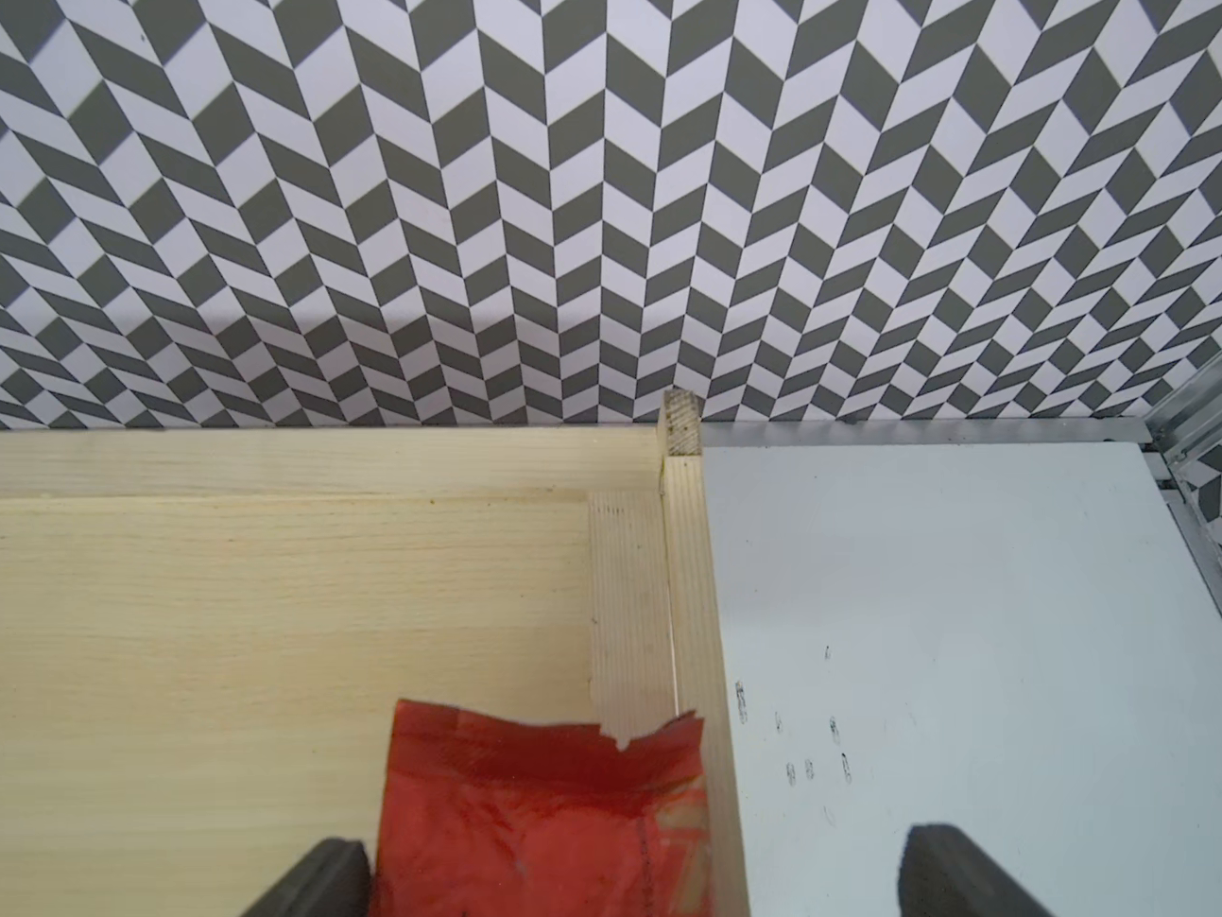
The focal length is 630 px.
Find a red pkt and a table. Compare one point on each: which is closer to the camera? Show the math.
Red pkt: pixel (524, 878), depth ≈ 8.3 cm
Table: pixel (1018, 635), depth ≈ 38.5 cm
Comparison: 8.3 < 38.5
Closer: red pkt
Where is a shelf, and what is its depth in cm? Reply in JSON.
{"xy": [35, 635], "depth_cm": 14.1}
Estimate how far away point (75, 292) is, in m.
0.335
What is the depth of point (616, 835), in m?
0.086
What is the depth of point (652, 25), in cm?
24.8
